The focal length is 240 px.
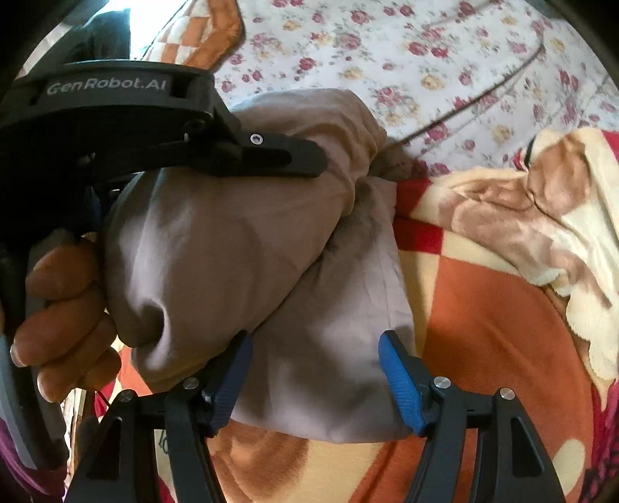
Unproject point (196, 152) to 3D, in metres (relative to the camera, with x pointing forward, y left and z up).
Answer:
(0.067, 0.039, 0.042)

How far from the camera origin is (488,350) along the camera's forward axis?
0.108 metres

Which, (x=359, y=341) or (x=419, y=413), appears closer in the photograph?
(x=419, y=413)

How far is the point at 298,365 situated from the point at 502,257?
0.165m

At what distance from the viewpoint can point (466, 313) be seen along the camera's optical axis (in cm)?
13.1

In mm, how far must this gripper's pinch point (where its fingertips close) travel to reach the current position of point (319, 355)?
9

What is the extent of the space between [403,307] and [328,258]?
0.054 m

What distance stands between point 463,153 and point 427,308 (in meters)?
0.192

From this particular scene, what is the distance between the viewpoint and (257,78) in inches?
10.94

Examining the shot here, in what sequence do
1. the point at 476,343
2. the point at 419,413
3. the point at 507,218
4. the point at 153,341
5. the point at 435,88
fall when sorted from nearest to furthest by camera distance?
the point at 419,413, the point at 153,341, the point at 476,343, the point at 507,218, the point at 435,88

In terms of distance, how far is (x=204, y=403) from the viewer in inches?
2.62

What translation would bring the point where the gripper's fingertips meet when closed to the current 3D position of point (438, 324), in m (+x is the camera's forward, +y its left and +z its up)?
(0.008, -0.081, 0.005)

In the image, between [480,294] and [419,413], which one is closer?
[419,413]

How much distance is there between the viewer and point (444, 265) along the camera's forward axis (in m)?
0.163

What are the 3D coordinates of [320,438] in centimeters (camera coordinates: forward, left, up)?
(10.8, -0.5, -8.9)

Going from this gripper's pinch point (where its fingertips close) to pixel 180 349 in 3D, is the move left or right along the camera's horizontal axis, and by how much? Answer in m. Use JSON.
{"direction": "left", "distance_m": 0.054}

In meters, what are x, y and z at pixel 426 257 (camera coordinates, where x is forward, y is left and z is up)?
(0.178, -0.093, 0.014)

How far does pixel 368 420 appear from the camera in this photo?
0.325 feet

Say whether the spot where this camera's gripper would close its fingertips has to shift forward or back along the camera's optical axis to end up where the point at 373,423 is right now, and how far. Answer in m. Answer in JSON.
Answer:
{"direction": "back", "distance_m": 0.032}

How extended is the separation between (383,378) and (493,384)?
0.067 metres

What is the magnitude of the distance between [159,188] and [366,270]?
118 mm

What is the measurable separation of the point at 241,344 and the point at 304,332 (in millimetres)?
42

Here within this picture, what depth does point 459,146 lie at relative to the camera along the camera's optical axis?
0.201m

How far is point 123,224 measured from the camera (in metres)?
0.076

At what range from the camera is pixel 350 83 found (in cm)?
22.4

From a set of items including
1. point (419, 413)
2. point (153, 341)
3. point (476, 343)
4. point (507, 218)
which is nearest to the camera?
point (419, 413)
